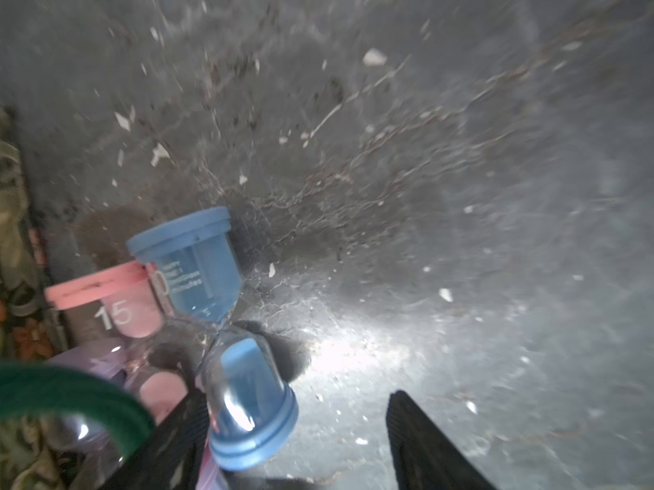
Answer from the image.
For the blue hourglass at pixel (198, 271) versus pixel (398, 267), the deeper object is pixel (398, 267).
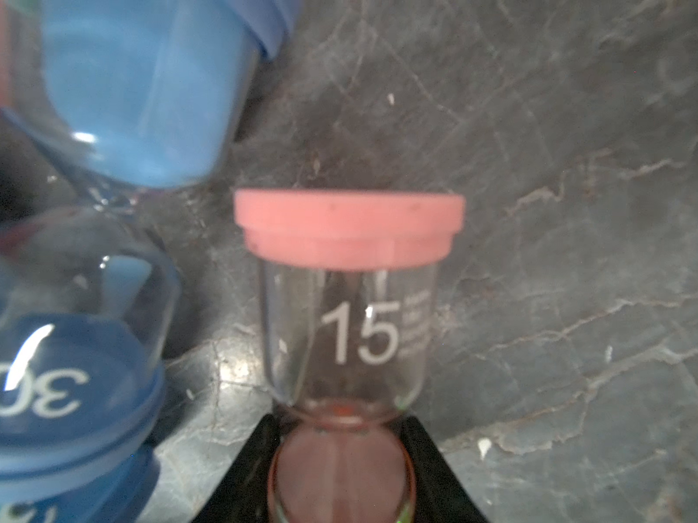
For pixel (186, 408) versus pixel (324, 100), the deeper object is pixel (186, 408).
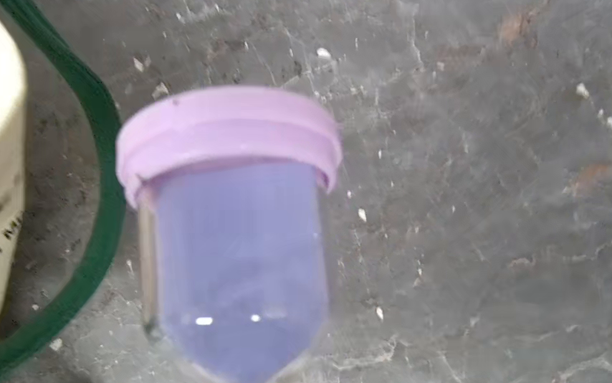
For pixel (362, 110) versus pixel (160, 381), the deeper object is pixel (362, 110).
